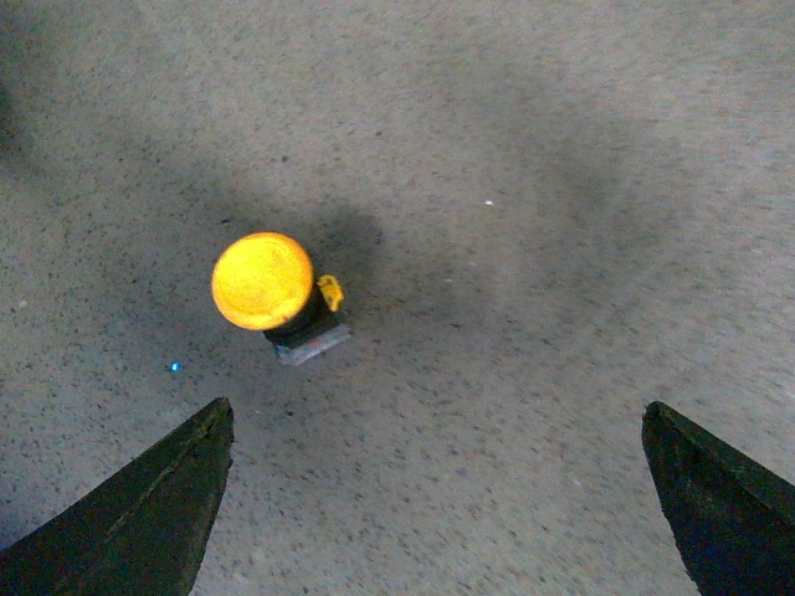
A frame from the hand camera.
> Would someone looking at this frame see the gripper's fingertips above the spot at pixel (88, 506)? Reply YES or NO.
YES.
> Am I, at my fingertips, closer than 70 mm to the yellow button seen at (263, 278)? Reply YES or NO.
NO.
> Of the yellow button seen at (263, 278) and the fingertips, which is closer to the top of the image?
The yellow button seen at (263, 278).
